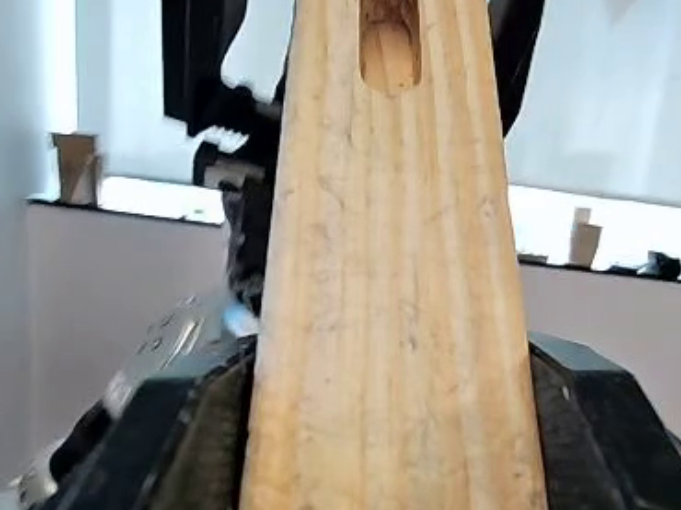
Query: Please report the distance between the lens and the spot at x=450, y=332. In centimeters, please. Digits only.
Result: 8.3
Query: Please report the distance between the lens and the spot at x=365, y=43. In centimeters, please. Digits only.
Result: 11.5
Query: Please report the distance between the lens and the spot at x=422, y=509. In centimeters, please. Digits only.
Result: 7.0
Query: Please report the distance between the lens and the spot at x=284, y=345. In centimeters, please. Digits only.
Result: 8.3
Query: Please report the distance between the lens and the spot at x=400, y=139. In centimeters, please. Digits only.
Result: 10.2
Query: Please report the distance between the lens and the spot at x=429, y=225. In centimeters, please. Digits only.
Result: 9.3
